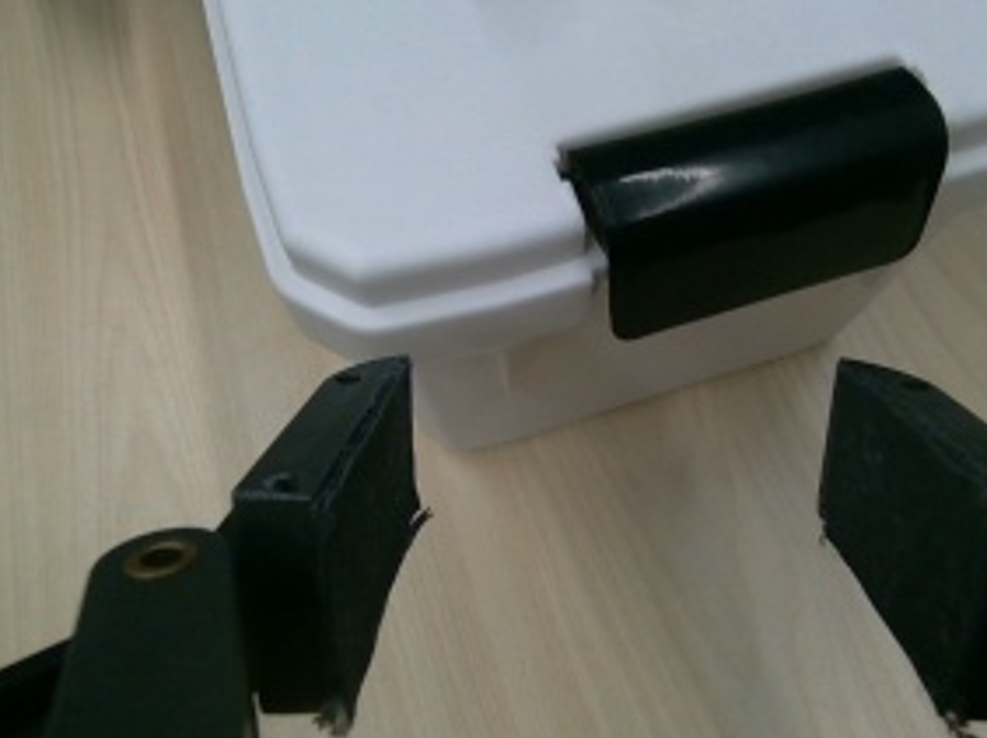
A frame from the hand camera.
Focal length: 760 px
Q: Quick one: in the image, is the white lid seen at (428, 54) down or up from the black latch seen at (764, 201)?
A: up
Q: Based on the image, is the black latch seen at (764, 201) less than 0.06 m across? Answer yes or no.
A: Yes
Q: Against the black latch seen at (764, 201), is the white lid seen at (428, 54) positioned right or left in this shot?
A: left
